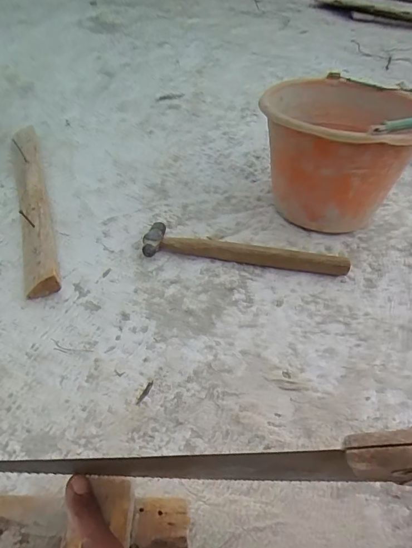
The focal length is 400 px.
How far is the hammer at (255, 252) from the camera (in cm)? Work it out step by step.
Edge pixels: (142, 238), (348, 258)
True size parallel to the image plane ≈ 34.5 cm
Apparent size = √((348 - 142)² + (258 - 238)²) = 207 px
Depth = focal length × true size / apparent size = 400 × 34.5 / 207 = 66.7 cm
